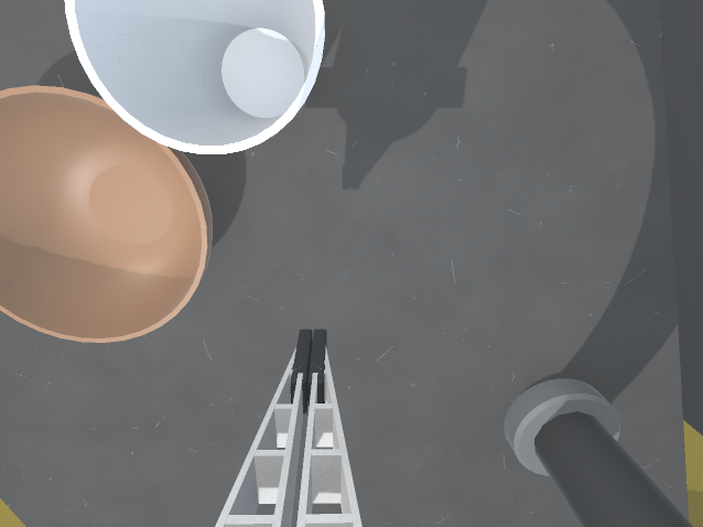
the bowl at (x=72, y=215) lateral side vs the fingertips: left
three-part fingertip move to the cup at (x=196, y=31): left by 60 mm / up by 134 mm / forward by 71 mm
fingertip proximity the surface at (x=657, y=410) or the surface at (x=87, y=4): the surface at (x=87, y=4)
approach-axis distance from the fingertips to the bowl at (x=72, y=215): 101 mm
